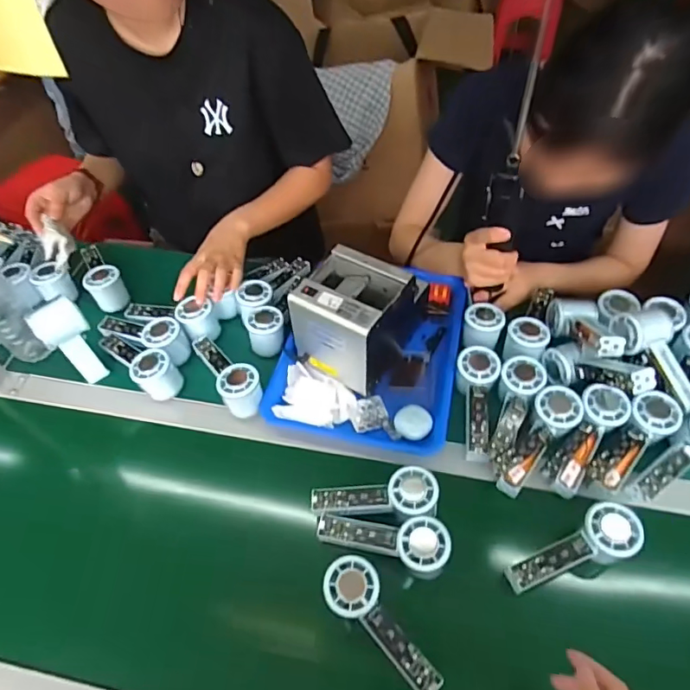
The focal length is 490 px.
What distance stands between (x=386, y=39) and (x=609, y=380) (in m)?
1.12

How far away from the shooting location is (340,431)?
0.67 metres

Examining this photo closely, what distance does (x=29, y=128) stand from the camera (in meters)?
1.66

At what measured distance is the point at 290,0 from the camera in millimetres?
2119

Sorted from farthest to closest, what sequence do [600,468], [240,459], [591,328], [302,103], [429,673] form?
[240,459] → [302,103] → [591,328] → [600,468] → [429,673]

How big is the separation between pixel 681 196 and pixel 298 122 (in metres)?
0.62

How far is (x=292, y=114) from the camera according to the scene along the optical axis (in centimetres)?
79.9

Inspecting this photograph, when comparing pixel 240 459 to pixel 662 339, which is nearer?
pixel 662 339

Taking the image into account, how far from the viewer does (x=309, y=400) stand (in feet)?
2.25

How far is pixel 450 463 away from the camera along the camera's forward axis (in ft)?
2.07

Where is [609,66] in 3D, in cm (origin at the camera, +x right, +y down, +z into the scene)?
(26.9, -28.4, 49.7)

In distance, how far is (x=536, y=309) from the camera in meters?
0.73

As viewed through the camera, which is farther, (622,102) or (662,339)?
(662,339)

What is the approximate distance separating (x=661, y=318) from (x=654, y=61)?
31.4 centimetres

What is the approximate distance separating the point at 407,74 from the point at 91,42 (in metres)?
0.63

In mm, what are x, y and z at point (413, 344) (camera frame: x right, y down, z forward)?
(104, -1, 742)

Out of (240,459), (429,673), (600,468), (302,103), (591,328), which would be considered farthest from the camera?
(240,459)

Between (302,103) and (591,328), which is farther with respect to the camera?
(302,103)

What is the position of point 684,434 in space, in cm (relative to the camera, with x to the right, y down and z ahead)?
(41.3, 10.9, 59.4)

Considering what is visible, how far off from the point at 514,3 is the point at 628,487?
2368 millimetres

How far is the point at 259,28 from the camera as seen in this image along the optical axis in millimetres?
691

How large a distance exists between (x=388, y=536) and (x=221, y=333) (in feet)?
1.33

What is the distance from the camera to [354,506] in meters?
0.59
